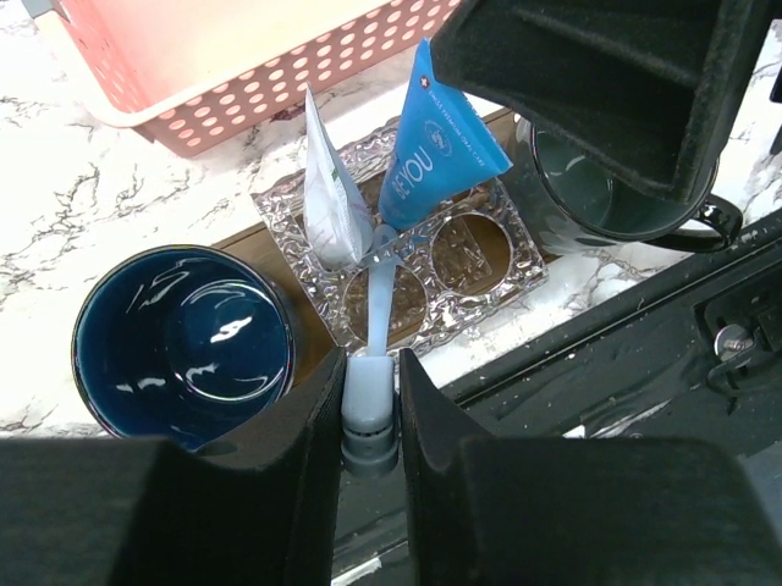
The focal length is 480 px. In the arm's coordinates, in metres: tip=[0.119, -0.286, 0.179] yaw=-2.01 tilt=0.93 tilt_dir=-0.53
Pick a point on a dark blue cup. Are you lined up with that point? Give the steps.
Dark blue cup: pixel (186, 335)
Spot straight below the gripper: (373, 359)
Error right in the image ≈ -0.095 m
Error up in the image ≈ 0.005 m
Image right, in the arm's axes = (cos(yaw), sin(yaw)) = (cos(-2.01), sin(-2.01)) = (-0.425, -0.905)
Image up, in the arm's axes = (-sin(yaw), cos(yaw)) = (0.905, -0.425)
Move = error right · image right + error up · image up = -0.095 · (-0.425, -0.905) + 0.005 · (0.905, -0.425) = (0.045, 0.084) m
Goal = tip + move = (0.119, -0.286) + (0.045, 0.084) = (0.164, -0.202) m
Distance to move = √(0.045² + 0.084²) = 0.095 m
Lined up (within 0.02 m)? 0.095 ≥ 0.02, so no
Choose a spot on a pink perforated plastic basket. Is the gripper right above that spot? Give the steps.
Pink perforated plastic basket: pixel (186, 73)
Spot straight below the gripper: (373, 359)
Error right in the image ≈ -0.108 m
Error up in the image ≈ 0.171 m
Image right, in the arm's axes = (cos(yaw), sin(yaw)) = (cos(-2.01), sin(-2.01)) = (-0.425, -0.905)
Image up, in the arm's axes = (-sin(yaw), cos(yaw)) = (0.905, -0.425)
Move = error right · image right + error up · image up = -0.108 · (-0.425, -0.905) + 0.171 · (0.905, -0.425) = (0.201, 0.025) m
Goal = tip + move = (0.119, -0.286) + (0.201, 0.025) = (0.320, -0.261) m
Distance to move = √(0.201² + 0.025²) = 0.203 m
Lined up (within 0.02 m)? 0.203 ≥ 0.02, so no
